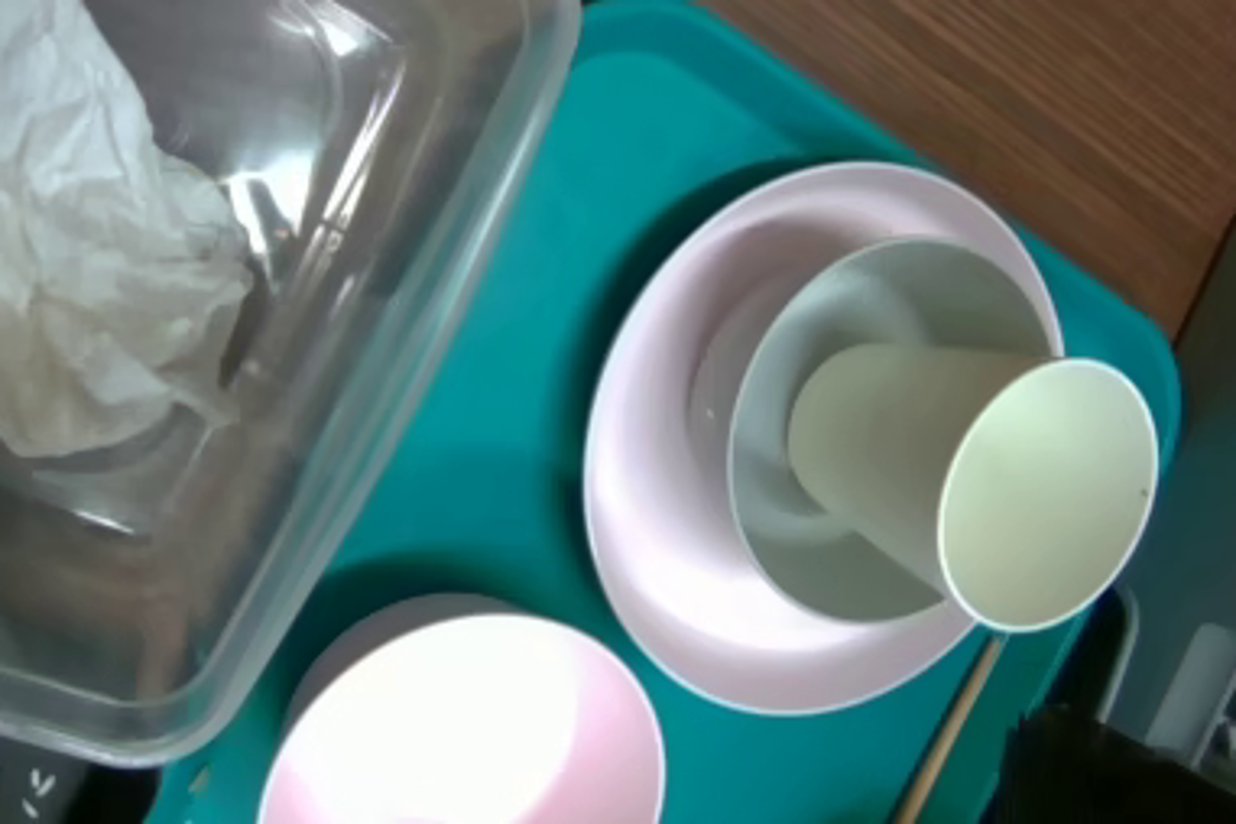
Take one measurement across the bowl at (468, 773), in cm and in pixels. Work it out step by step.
Physical size ≈ 11.6 cm
Opposite edges: (270, 773), (663, 773)
Size in the image = 663 − 270 = 393 px
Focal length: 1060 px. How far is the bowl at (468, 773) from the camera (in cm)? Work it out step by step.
Distance = focal length × physical size / size in the image = 1060 × 11.6 / 393 = 31.3 cm
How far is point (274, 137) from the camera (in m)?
0.292
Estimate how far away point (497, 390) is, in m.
0.328
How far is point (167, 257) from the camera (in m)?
0.271
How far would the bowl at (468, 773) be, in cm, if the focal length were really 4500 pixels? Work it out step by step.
Distance = focal length × physical size / size in the image = 4500 × 11.6 / 393 = 132.8 cm
